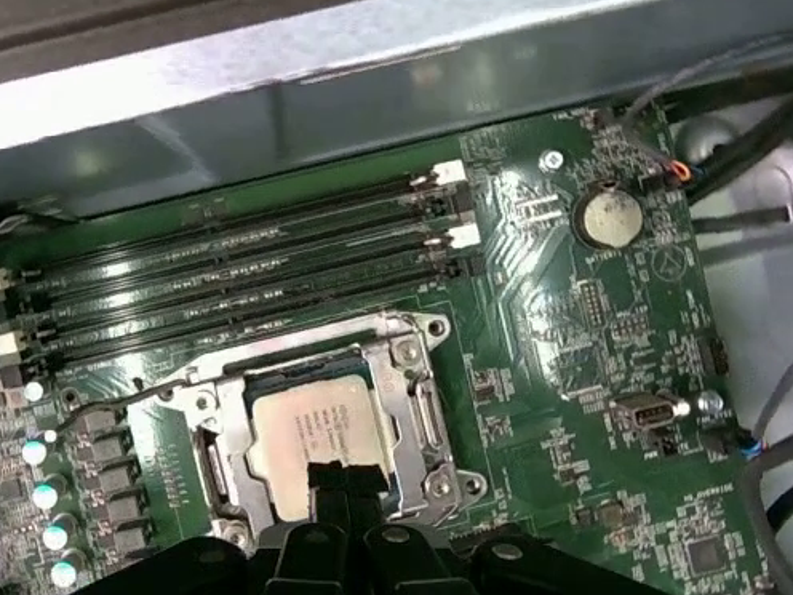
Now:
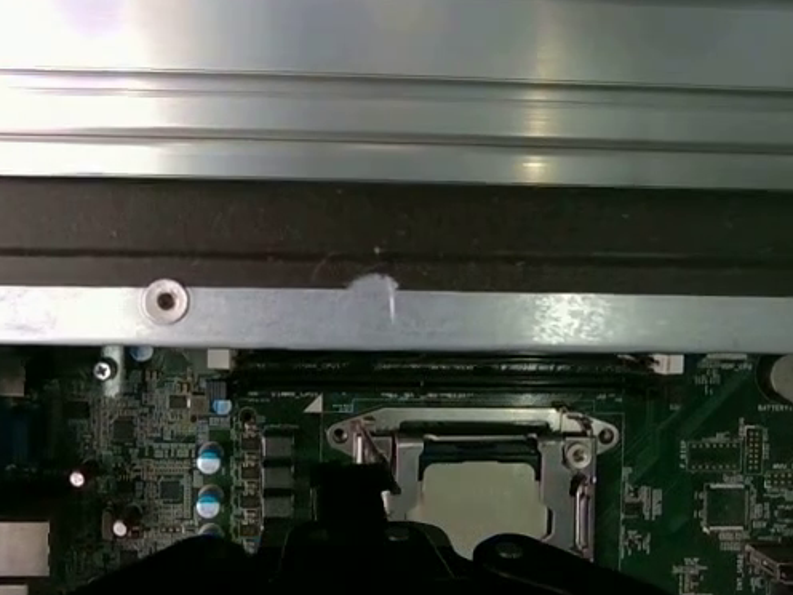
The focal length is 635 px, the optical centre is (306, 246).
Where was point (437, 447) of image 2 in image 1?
[263, 380]
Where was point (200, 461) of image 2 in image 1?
[25, 452]
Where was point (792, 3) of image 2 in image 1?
out of view
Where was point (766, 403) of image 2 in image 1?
[593, 254]
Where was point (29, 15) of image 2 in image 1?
out of view
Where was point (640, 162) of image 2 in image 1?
hidden
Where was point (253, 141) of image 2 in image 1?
hidden
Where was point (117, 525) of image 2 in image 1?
out of view
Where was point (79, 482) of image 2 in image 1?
out of view
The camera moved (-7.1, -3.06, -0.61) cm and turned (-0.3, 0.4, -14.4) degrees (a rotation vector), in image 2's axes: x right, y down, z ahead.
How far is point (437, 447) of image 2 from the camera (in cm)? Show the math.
Same point in image 1: (263, 380)
Lens distortion: small
Corrected for the turn = (263, 380) rotated by (0.3, -0.4, 14.4) degrees = (227, 361)
Shift in x = 227 − 437 = -210 px
Pixels from centre = 227 − 306 = -79 px
Depth = (focal length × move right − pixels from centre × move ahead) ÷ shift = (635 × (-7.1) − (-79) × (-0.61)) ÷ (-210) = (-4508.5 − 48.19) ÷ (-210) = -4556.69 ÷ (-210) = 21.7 cm
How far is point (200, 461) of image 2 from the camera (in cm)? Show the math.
Same point in image 1: (25, 452)
Lens distortion: small
Corrected for the turn = (25, 452) rotated by (0.3, -0.4, 14.4) degrees = (-22, 372)
Shift in x = -22 − 200 = -222 px
Pixels from centre = -22 − 306 = -328 px
Depth = (focal length × move right − pixels from centre × move ahead) ÷ shift = (635 × (-7.1) − (-328) × (-0.61)) ÷ (-222) = (-4508.5 − 200.08) ÷ (-222) = -4708.58 ÷ (-222) = 21.2 cm
